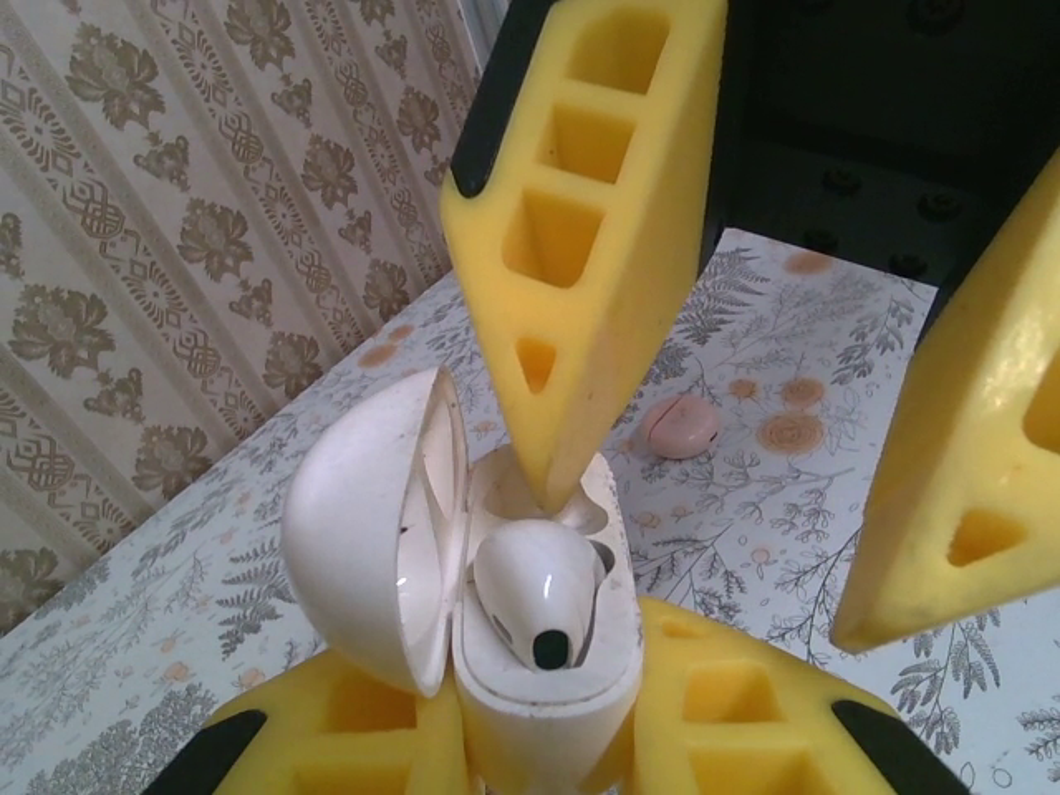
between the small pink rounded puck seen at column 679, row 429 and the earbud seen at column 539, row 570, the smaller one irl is the earbud.
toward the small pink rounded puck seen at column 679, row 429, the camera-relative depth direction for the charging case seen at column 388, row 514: farther
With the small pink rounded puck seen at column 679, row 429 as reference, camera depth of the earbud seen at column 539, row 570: closer.
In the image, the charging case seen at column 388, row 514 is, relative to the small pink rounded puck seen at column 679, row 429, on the left.
